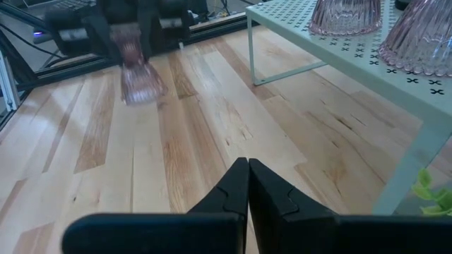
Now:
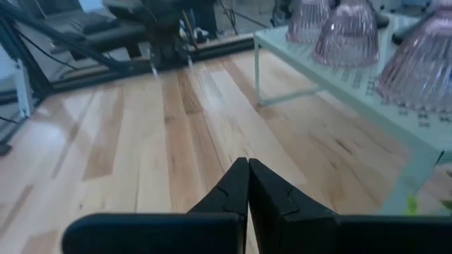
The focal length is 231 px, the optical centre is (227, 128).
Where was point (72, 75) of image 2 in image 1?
[58, 64]
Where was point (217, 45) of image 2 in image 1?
[208, 26]
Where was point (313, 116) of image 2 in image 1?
[311, 93]
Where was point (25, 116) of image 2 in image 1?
[11, 109]
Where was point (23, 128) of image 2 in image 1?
[10, 121]
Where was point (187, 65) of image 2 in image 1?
[178, 49]
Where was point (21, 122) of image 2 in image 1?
[8, 116]
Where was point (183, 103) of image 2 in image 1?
[176, 87]
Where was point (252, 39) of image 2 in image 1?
[245, 17]
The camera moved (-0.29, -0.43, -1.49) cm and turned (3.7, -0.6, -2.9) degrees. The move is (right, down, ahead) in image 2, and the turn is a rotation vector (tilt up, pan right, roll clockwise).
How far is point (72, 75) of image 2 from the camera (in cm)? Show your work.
Match in image 1: (58, 64)
Lens distortion: small
Corrected for the turn = (58, 64) rotated by (-3.7, 0.6, 2.9) degrees = (67, 72)
Shift in x = 67 − 72 = -5 px, too small to triangulate
Depth by eye ≈ 69.6 cm
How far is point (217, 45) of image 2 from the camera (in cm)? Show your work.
Match in image 1: (208, 26)
Lens distortion: small
Corrected for the turn = (208, 26) rotated by (-3.7, 0.6, 2.9) degrees = (216, 43)
Shift in y = 43 − 45 = -2 px, too small to triangulate
Depth by eye ≈ 74.6 cm
